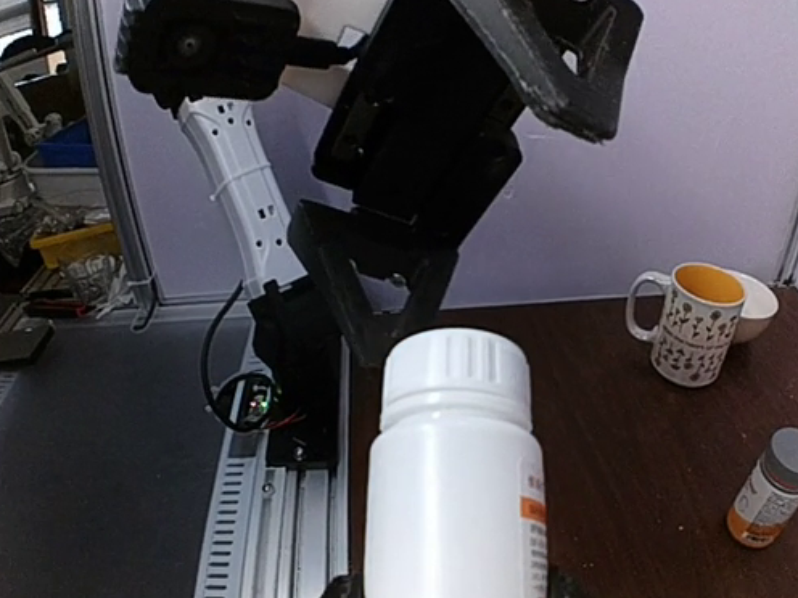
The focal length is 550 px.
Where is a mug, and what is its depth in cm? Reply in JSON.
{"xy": [694, 331], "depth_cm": 53.7}
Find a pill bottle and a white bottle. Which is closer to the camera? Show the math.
Pill bottle: at (790, 463), depth ≈ 35.1 cm
White bottle: at (456, 553), depth ≈ 7.6 cm
Depths: 7.6 < 35.1
Closer: white bottle
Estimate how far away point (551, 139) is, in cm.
66.3
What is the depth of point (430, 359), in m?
0.097
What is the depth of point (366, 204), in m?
0.203
